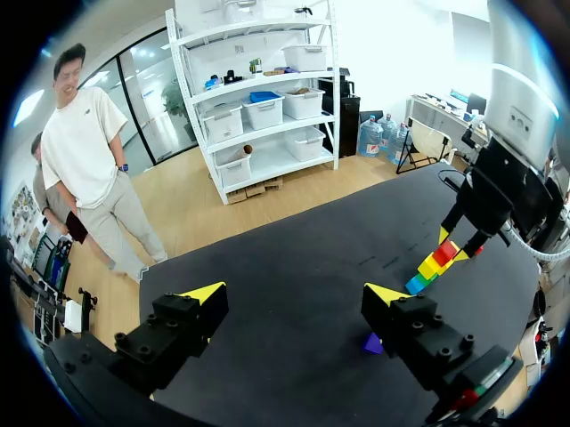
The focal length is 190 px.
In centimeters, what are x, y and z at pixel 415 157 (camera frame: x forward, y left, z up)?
(190.2, -152.5, 75.8)

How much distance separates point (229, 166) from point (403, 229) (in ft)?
4.400

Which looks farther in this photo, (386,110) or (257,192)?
(386,110)

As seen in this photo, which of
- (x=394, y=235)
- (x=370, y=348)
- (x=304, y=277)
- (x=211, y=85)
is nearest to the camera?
(x=370, y=348)

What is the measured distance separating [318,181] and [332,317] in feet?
4.951

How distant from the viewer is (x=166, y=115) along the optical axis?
2031mm

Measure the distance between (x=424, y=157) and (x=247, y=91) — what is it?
217.1cm

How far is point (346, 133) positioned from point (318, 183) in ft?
2.125

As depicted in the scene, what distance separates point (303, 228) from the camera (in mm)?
431

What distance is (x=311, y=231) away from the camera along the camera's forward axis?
0.421m

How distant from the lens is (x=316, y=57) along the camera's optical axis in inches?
38.36

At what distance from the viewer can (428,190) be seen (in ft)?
1.588

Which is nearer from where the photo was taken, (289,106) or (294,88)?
(289,106)

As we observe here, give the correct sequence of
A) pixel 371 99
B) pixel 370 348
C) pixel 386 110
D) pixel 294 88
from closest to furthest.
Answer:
1. pixel 370 348
2. pixel 294 88
3. pixel 371 99
4. pixel 386 110

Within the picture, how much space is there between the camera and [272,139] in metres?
1.835

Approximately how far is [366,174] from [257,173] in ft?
3.426

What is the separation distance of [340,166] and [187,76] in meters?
1.712

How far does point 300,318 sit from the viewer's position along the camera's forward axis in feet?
0.968

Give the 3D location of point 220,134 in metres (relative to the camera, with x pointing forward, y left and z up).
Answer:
(1.188, 0.529, 0.598)

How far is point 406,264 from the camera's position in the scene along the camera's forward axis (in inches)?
13.36

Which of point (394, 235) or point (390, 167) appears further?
point (390, 167)

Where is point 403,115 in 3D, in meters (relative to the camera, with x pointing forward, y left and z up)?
(2.024, -1.558, 1.447)

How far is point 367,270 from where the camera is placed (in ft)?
1.127
